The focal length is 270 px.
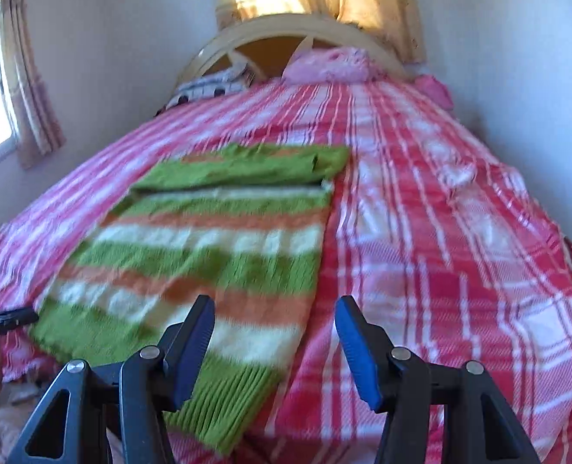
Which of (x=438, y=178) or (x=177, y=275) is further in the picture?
(x=438, y=178)

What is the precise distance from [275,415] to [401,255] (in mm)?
188

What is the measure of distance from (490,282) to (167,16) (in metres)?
2.625

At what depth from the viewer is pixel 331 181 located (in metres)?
0.386

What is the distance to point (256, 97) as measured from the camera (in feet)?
4.023

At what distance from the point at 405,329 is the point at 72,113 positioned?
2.357 metres

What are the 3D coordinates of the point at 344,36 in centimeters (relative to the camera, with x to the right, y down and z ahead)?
(42.1, -134.3, 144.5)

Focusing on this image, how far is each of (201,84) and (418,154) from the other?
167.3cm

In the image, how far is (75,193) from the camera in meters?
0.642

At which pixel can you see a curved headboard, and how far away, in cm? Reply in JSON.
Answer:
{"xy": [292, 27], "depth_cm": 147.8}

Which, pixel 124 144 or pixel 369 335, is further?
pixel 124 144

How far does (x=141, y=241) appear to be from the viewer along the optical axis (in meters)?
0.349

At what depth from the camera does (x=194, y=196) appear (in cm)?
42.5

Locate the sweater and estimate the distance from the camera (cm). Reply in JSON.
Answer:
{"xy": [205, 254], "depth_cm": 30.5}

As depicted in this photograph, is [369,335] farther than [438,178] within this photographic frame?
No

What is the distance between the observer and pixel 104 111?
173.8 cm

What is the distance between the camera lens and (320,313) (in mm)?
231

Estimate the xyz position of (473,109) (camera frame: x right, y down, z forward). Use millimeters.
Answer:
(1466, -943, 1523)

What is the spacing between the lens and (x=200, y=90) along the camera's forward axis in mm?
1593
